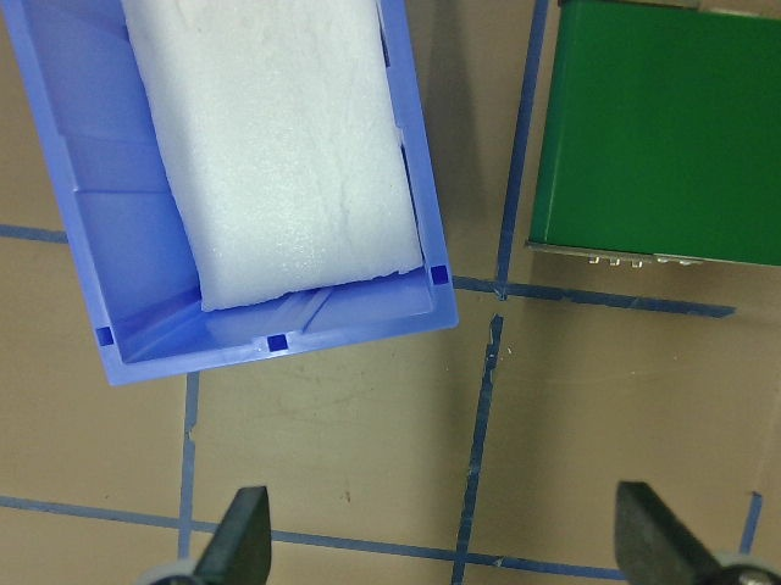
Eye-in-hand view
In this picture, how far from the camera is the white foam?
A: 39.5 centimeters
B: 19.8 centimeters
A
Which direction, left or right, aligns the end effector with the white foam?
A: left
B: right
A
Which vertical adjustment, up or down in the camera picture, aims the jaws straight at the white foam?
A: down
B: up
B
